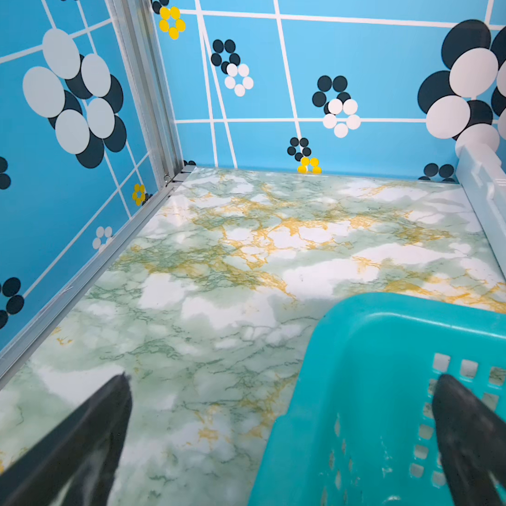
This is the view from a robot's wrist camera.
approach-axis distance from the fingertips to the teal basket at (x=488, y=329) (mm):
28
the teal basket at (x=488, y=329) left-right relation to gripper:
right
